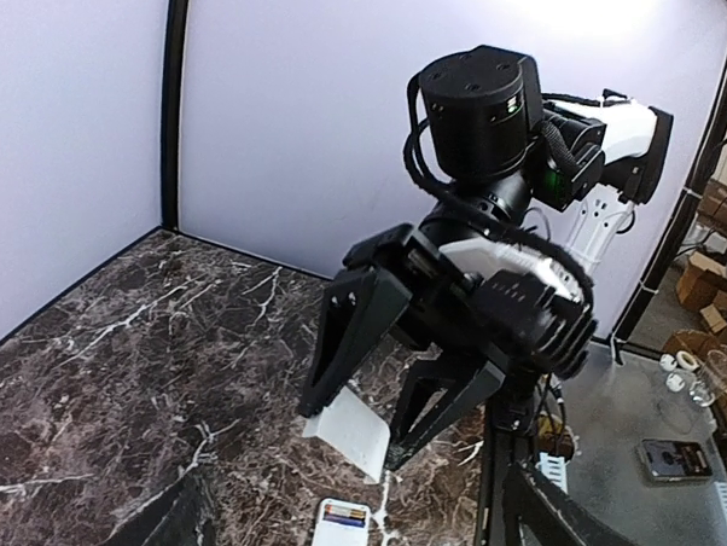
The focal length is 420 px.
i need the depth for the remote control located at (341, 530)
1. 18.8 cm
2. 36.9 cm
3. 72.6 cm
2.
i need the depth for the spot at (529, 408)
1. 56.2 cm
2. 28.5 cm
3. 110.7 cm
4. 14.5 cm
1.
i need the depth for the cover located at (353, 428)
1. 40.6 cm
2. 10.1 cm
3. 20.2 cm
3.
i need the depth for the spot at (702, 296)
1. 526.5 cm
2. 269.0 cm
2.
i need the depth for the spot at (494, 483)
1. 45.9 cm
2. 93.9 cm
1.
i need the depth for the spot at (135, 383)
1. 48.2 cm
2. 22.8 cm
1.
